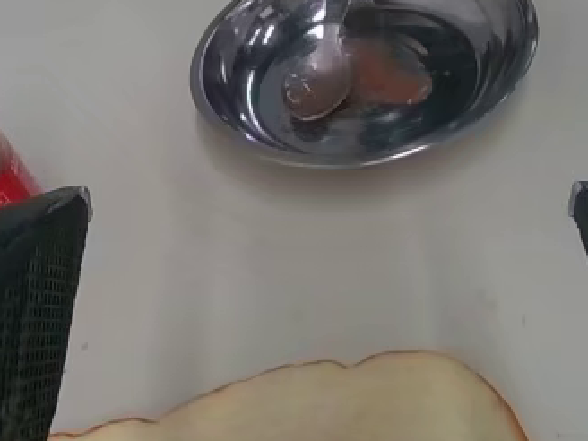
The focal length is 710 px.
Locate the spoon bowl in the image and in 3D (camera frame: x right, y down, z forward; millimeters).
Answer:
(319, 86), at (11, -58, 300)

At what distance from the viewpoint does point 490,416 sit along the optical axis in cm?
18.9

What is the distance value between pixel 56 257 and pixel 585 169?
20.4 centimetres

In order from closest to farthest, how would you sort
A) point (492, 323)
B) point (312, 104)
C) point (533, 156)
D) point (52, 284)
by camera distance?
point (52, 284) → point (492, 323) → point (533, 156) → point (312, 104)

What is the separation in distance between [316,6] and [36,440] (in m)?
0.27

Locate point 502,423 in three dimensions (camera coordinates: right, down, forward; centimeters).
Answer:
(5.3, 5.1, 18.7)

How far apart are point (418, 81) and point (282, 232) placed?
0.09 meters

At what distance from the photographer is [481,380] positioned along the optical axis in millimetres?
195

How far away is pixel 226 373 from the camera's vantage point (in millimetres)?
224

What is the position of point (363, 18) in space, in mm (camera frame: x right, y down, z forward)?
(31, -92, 314)

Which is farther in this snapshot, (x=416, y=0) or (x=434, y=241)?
(x=416, y=0)

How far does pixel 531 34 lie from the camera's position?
25.8 centimetres

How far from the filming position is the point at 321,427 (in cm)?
19.7

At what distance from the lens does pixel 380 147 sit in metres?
0.27

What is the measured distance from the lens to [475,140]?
0.26 meters

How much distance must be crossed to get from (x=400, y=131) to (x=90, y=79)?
0.16 meters

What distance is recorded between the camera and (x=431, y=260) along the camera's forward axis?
23.5 centimetres

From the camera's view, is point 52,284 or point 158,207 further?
point 158,207
